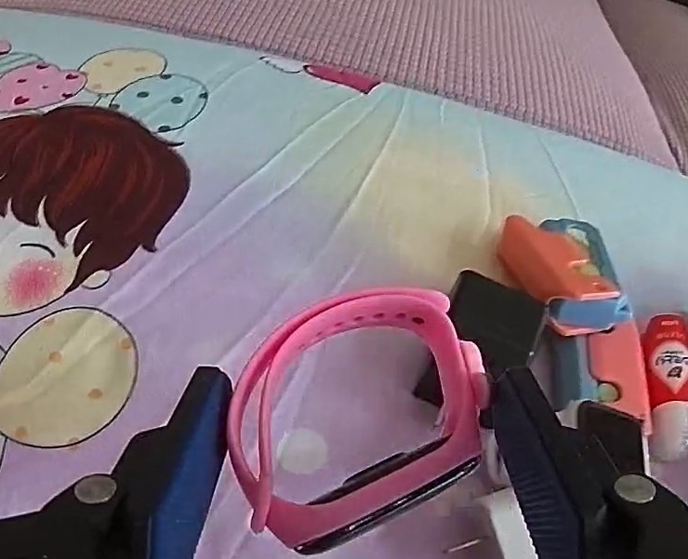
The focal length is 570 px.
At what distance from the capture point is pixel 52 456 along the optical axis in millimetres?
185

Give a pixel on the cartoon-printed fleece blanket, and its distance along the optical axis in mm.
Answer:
(63, 264), 235 mm

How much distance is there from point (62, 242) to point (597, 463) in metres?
0.238

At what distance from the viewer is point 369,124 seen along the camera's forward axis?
333 millimetres

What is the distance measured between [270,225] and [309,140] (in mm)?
70

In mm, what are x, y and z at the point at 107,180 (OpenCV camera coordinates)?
(-120, -48, 269)

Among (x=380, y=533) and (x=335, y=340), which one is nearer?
(x=380, y=533)

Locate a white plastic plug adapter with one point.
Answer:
(508, 548)

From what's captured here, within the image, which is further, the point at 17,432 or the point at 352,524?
the point at 17,432

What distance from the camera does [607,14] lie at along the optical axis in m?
0.729

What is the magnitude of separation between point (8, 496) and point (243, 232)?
156mm

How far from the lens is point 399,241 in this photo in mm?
277

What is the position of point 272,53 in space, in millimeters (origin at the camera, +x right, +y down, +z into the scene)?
(-54, -168, 401)

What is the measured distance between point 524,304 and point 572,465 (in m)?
0.154

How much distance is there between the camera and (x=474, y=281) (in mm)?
232

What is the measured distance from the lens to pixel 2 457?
0.180 meters

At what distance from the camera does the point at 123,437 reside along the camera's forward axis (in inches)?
7.71

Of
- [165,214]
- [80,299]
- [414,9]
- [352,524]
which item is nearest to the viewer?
[352,524]

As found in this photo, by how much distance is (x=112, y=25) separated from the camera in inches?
15.25

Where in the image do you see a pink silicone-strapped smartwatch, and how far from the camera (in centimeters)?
[350, 413], 21.8 centimeters
